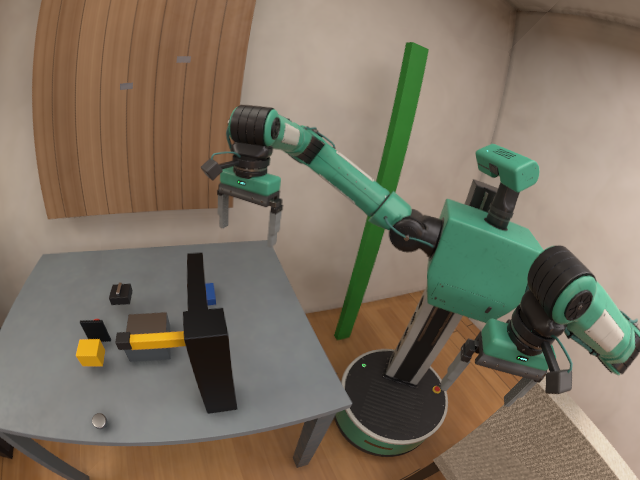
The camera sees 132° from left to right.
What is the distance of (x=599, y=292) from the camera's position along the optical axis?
0.677 feet

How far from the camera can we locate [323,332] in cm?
184.5

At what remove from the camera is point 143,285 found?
903mm

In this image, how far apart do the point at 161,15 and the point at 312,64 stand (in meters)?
0.72

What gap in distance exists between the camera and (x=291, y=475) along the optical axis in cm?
96.7

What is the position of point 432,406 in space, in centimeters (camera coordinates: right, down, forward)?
(55.5, 82.2, 112.7)

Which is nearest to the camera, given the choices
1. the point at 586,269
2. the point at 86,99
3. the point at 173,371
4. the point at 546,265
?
the point at 586,269

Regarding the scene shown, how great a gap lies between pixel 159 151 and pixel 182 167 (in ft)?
0.41

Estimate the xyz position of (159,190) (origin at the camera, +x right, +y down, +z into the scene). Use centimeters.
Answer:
(-69.4, -21.4, 105.4)

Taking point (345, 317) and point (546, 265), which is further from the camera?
point (345, 317)

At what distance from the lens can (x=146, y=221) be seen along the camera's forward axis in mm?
1203

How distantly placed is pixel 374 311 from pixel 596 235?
1740 mm

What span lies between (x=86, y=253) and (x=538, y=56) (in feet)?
9.96

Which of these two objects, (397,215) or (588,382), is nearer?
(397,215)

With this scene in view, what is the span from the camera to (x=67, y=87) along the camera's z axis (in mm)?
654

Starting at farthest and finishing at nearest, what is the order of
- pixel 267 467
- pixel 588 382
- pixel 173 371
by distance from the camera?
pixel 588 382 > pixel 267 467 > pixel 173 371

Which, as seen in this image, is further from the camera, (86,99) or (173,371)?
(86,99)

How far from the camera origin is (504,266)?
0.65 m

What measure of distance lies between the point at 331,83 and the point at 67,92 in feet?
3.96

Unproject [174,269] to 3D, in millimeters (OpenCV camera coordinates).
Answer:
(-593, 120, 1025)

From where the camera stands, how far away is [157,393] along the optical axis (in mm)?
569

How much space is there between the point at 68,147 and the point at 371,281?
81.32 inches

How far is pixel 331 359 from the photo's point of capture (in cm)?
164.9
